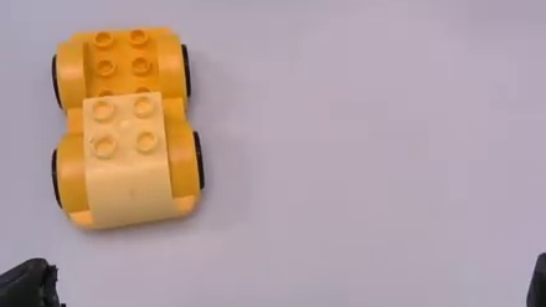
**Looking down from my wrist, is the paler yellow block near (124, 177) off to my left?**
Yes

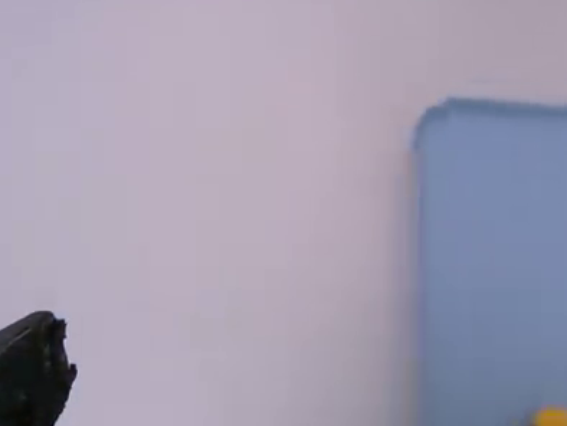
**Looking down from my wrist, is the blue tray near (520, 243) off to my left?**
No

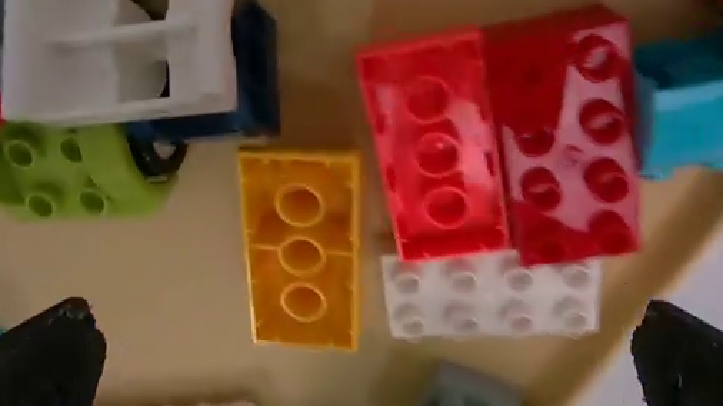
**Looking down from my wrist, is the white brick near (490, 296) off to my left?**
No

